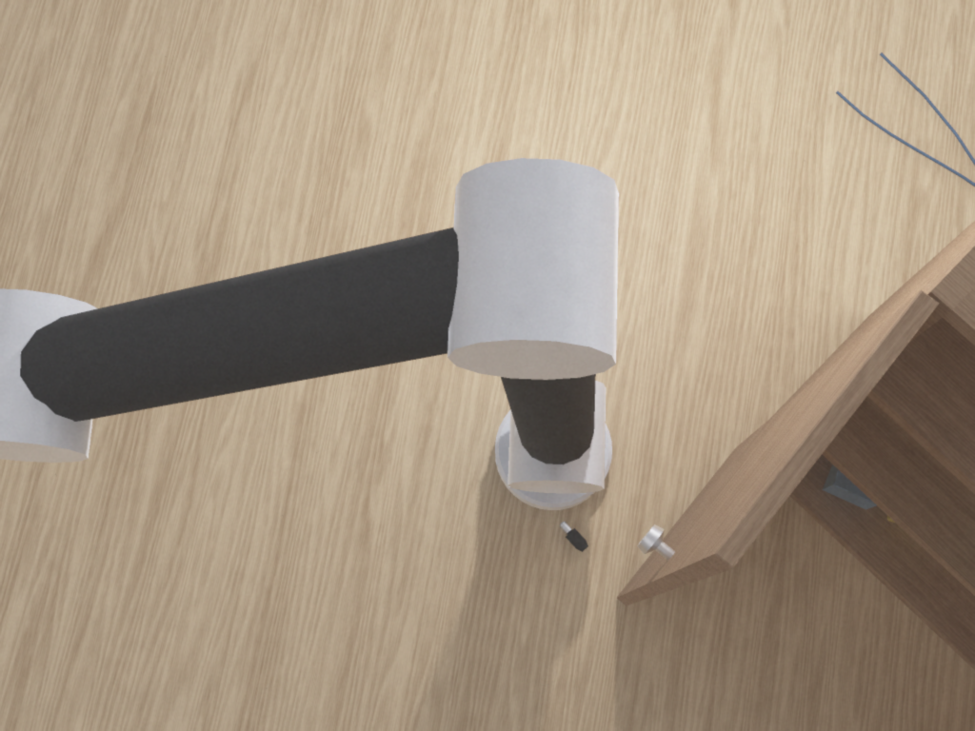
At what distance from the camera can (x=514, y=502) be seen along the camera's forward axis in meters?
1.37

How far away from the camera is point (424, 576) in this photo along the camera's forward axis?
1348 millimetres

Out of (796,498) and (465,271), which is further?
(796,498)

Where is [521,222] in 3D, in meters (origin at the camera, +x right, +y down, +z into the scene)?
(0.019, -0.081, 0.685)

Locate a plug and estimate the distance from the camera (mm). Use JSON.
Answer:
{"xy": [574, 537], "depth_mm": 1342}

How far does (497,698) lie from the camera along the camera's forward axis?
1317mm

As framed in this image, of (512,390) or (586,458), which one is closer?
(512,390)

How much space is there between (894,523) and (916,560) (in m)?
0.04

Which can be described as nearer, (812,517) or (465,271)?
(465,271)

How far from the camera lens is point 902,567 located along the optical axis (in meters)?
1.33

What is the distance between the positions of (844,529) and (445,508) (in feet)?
1.46

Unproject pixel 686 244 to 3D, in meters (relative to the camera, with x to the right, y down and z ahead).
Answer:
(0.237, -0.144, 1.436)

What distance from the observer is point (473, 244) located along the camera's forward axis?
70.0 cm

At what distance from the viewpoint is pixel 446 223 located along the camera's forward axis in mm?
1444

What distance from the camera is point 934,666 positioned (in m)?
1.32

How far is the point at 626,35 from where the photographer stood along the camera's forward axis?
1.50 meters

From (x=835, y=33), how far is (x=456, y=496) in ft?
2.43

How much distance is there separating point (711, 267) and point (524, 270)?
0.79m
